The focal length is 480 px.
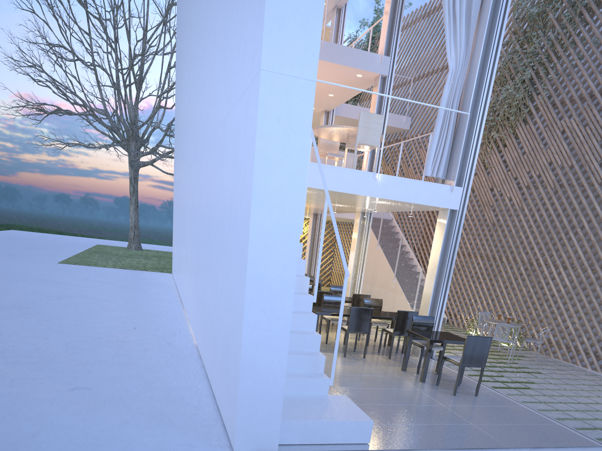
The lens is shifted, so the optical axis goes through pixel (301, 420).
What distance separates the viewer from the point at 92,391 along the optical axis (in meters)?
2.58

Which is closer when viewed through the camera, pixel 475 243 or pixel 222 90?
pixel 222 90

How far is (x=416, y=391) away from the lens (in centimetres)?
327

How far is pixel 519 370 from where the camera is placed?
4.28m

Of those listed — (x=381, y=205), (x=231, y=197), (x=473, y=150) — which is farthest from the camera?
(x=381, y=205)

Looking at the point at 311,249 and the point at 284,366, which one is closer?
the point at 284,366

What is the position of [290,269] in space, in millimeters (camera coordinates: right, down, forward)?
(-41, -571, 1840)

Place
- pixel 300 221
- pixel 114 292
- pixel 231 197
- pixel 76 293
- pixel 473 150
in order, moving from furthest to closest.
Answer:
pixel 114 292 > pixel 76 293 > pixel 473 150 > pixel 231 197 > pixel 300 221

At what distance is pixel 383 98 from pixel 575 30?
6.29ft

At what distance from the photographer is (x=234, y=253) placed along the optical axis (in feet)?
6.76

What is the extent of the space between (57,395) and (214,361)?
823mm

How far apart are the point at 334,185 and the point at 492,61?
4.81 feet

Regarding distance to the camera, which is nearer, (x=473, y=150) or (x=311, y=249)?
(x=473, y=150)

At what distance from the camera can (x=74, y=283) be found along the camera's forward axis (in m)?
6.25

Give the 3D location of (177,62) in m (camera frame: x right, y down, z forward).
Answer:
(-1.79, -5.19, 7.02)

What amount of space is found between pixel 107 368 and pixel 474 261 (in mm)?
4873

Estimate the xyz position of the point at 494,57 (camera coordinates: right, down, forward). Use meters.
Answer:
(1.42, -2.67, 3.56)

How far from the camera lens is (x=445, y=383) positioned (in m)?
3.56

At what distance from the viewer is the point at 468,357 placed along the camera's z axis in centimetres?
318

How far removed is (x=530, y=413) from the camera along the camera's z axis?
309 cm

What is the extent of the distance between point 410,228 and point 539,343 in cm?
335

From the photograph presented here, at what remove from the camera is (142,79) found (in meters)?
12.7

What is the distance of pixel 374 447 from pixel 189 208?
3.58 metres
